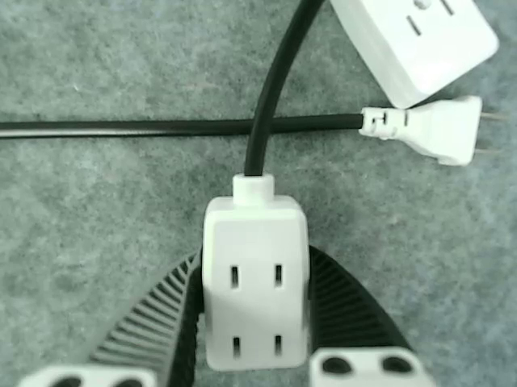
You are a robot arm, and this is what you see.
1. How wide does the hand have to open to take the white two-socket outlet block at (255, 243) in millimeters?
30 mm
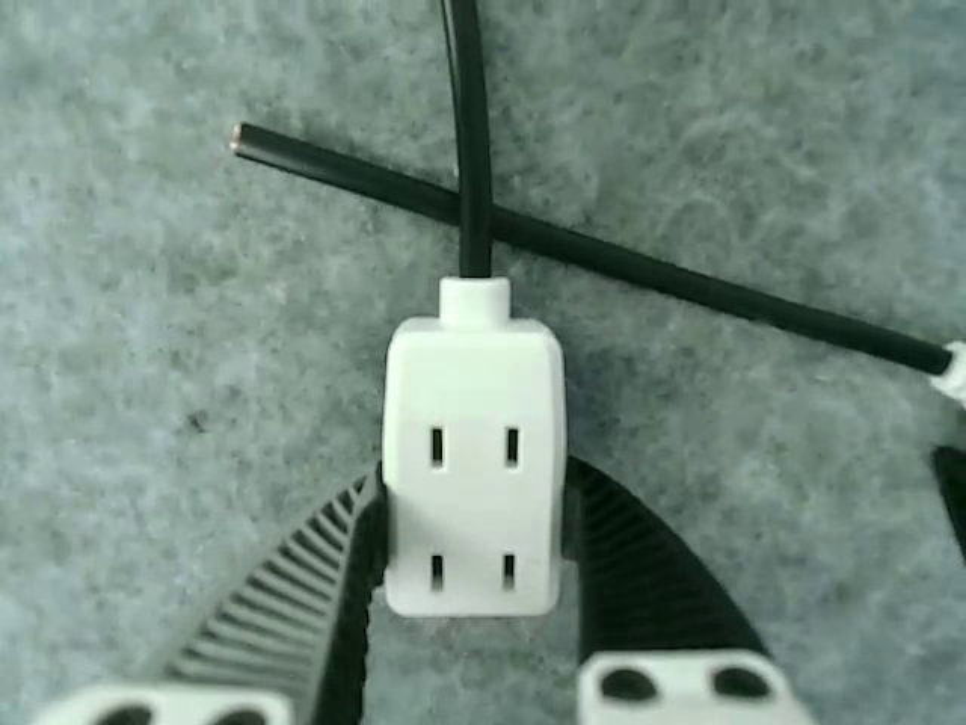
2. How wide does the hand have to open to take the white plug at (474, 422) in millimeters?
29 mm
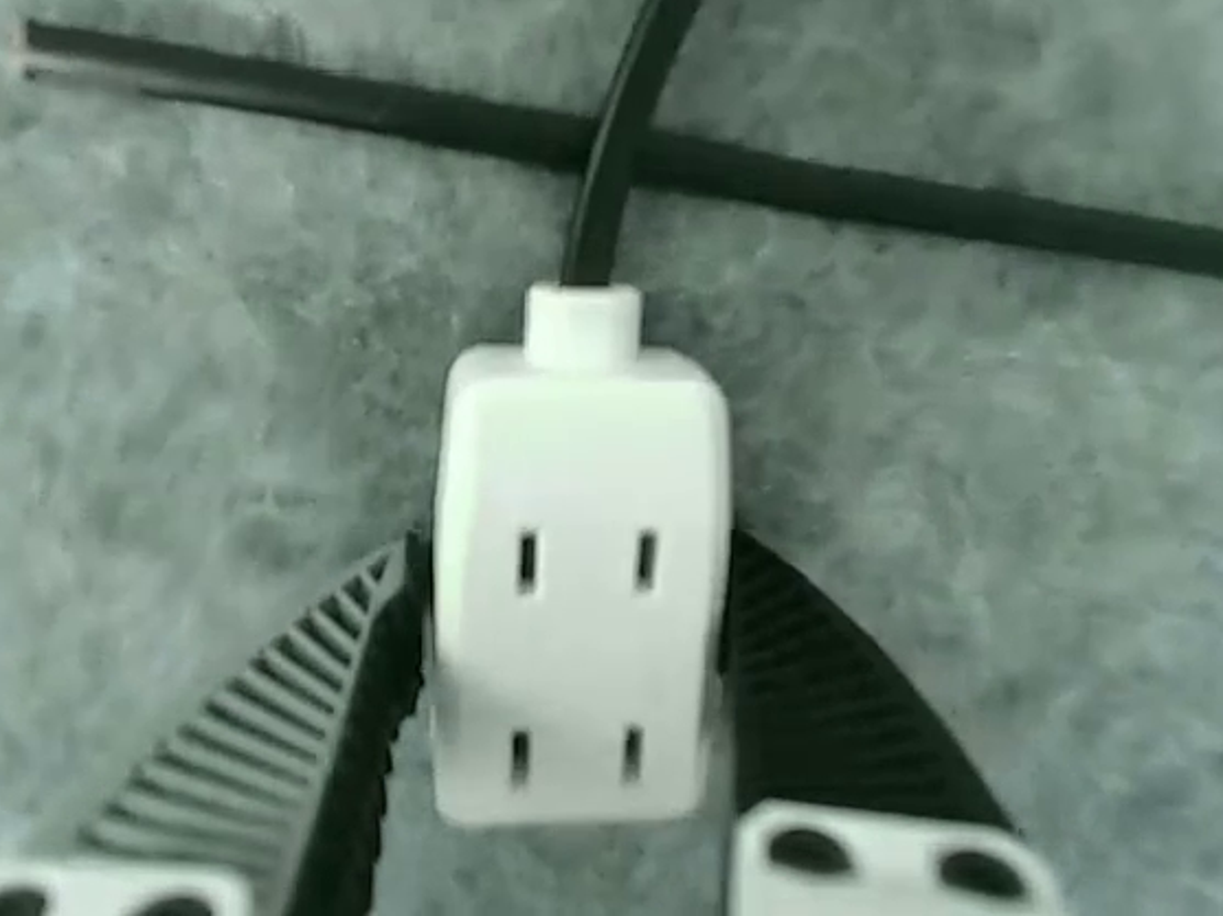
3. How wide does the hand have to open to take the white socket block at (582, 510) in millimeters?
28 mm
